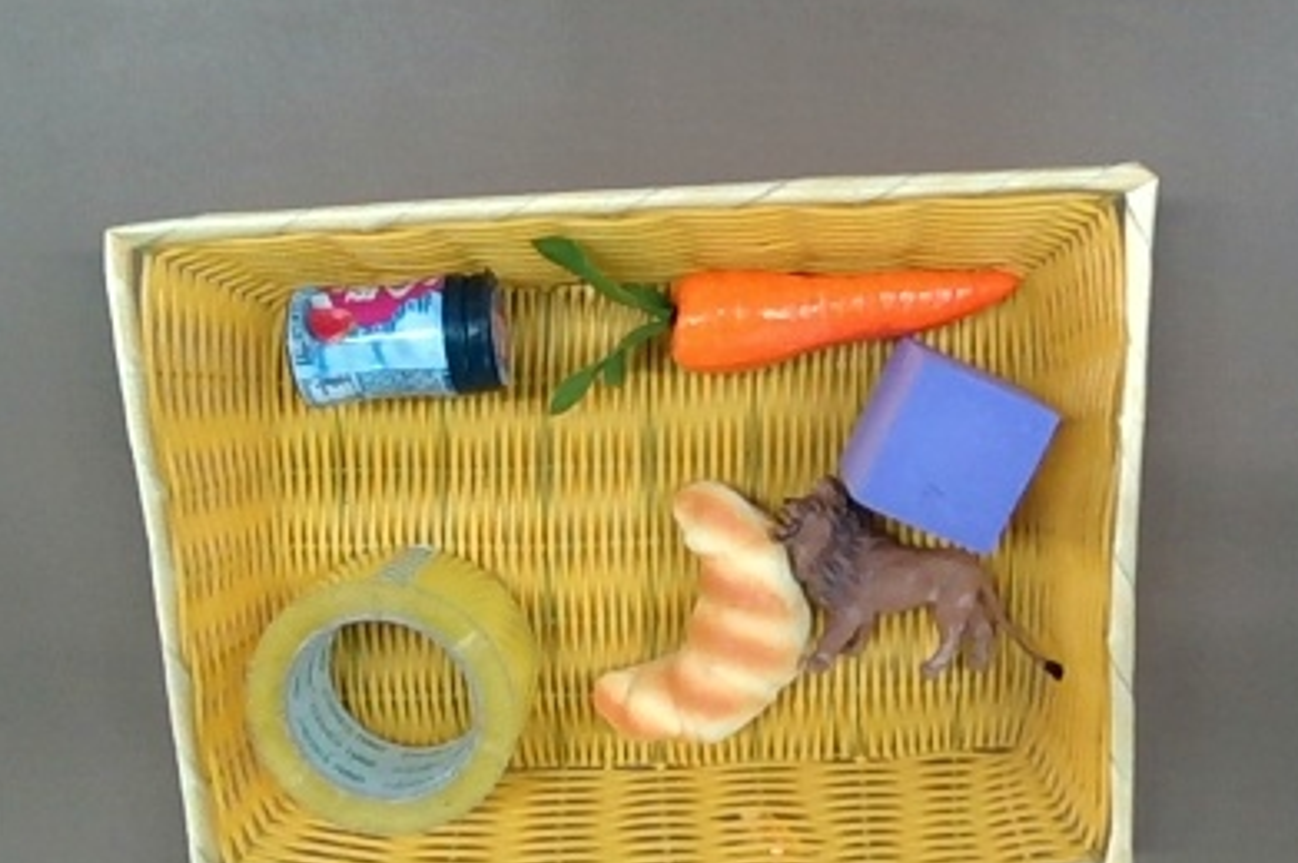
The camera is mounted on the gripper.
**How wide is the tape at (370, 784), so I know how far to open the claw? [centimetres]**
11.9 cm

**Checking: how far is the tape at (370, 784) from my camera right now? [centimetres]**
53.8 cm

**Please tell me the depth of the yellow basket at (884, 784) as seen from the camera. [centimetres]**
56.1 cm

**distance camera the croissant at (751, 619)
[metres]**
0.530 m

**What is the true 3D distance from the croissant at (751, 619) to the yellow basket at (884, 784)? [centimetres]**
10.1 cm

